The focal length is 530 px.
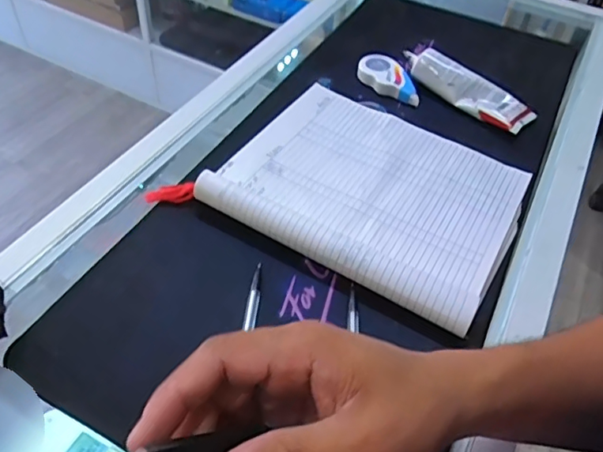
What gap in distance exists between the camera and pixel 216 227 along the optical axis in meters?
0.449

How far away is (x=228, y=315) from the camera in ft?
1.310

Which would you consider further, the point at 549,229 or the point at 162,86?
the point at 162,86

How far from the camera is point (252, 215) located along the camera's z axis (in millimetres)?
432

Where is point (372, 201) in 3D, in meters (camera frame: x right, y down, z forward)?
(0.063, -0.022, 0.463)

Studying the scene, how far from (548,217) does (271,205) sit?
0.838 feet

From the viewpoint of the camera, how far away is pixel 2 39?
2118mm

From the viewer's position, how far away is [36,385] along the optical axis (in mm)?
350

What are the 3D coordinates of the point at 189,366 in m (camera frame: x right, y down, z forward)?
(-0.047, 0.059, 0.219)

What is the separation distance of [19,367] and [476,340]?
1.055ft

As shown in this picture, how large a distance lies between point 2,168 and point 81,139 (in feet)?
0.905

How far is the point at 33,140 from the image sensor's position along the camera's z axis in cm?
190.6

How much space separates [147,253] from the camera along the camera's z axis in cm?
43.5

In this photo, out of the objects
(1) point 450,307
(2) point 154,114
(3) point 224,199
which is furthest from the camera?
(2) point 154,114

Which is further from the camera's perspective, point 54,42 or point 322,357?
point 54,42

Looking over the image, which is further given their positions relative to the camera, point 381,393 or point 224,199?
point 224,199

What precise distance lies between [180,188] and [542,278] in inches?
12.47

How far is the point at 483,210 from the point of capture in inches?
18.42

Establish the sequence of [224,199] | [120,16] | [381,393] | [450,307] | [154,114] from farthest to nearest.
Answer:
[154,114] > [120,16] > [224,199] > [450,307] > [381,393]

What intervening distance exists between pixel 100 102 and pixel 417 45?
1704 mm

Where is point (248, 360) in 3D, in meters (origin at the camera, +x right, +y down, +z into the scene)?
(-0.023, 0.057, 0.224)

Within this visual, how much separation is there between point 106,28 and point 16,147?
20.90 inches

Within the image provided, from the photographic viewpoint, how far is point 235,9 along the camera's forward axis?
1571 mm
